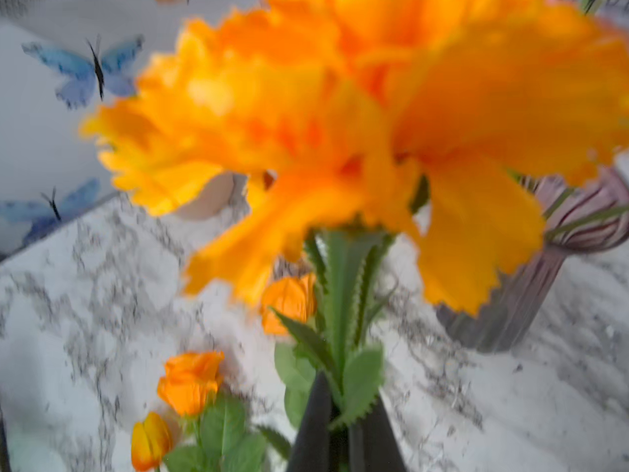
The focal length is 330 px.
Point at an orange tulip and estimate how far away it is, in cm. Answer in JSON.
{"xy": [188, 387], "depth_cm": 32.2}
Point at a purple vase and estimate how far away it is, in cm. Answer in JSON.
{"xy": [489, 333], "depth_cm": 32.6}
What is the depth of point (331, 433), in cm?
7.5
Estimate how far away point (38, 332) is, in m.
0.410
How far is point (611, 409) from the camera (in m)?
0.336
